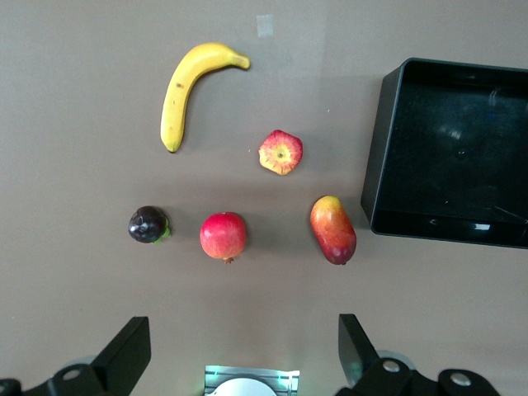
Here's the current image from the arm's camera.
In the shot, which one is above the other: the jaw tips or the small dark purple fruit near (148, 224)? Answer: the small dark purple fruit near (148, 224)
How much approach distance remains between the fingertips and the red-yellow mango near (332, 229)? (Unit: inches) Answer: 14 in
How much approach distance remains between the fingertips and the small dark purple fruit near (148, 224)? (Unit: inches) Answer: 14 in
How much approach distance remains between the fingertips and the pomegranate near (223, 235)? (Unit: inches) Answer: 14 in
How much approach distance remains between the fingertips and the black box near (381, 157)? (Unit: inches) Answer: 12 in
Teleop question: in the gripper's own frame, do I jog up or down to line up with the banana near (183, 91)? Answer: up
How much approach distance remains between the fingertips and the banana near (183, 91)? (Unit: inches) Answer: 13 in
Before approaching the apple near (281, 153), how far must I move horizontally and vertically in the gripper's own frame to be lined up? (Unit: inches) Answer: right: 1 in, up: 4 in
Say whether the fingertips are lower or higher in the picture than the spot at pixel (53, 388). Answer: higher
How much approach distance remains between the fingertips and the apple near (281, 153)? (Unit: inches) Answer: 13 in
